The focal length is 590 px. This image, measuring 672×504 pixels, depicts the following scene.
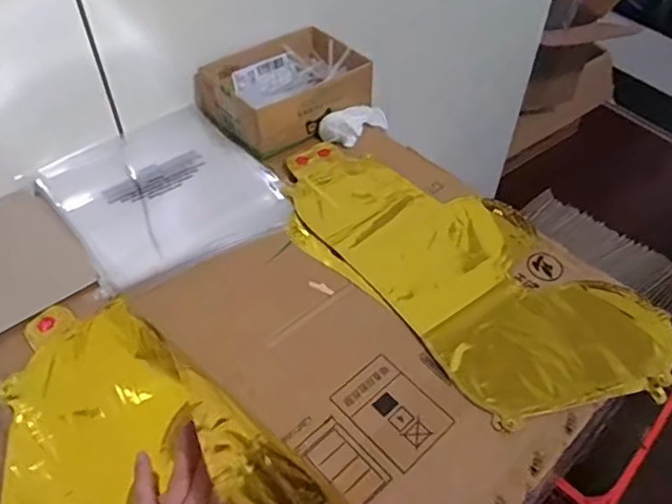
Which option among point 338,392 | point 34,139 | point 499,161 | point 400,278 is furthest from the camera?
point 499,161

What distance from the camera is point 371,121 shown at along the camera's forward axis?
79.8cm

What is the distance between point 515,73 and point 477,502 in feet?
3.839

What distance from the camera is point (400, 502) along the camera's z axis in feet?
1.494

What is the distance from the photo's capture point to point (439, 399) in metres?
0.511

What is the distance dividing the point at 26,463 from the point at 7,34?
41.4cm

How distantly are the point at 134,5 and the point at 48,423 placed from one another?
0.439m

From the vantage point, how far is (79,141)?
0.694 metres

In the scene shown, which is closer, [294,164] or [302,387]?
[302,387]

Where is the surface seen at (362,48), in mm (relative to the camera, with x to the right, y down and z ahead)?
(71, -545, 1565)

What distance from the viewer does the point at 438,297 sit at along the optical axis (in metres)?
0.581

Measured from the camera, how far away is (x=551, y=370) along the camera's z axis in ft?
1.741

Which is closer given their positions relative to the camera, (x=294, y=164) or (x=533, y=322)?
(x=533, y=322)

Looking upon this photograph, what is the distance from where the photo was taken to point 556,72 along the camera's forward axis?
162.0 centimetres

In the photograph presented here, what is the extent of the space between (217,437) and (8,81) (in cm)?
44.8

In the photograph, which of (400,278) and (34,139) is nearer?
(400,278)

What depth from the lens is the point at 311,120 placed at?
0.735 m

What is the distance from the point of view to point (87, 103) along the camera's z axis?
2.212 feet

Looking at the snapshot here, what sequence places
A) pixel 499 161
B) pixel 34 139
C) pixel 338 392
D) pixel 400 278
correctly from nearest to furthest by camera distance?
pixel 338 392
pixel 400 278
pixel 34 139
pixel 499 161

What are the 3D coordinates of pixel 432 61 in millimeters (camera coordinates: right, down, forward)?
(251, -492, 1499)

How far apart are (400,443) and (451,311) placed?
0.145 m

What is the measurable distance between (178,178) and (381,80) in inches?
40.67

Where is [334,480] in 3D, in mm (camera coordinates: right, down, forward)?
(-1, 180, 463)
